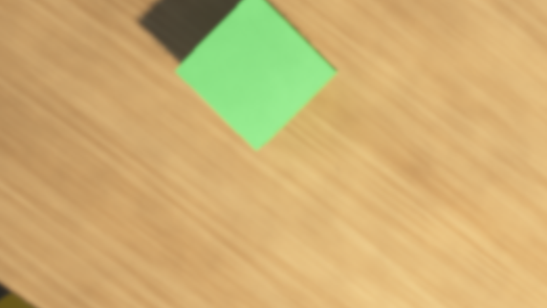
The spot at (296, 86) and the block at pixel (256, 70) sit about 20 mm from each other.
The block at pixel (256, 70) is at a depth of 390 mm.
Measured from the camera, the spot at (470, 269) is 441 mm away.
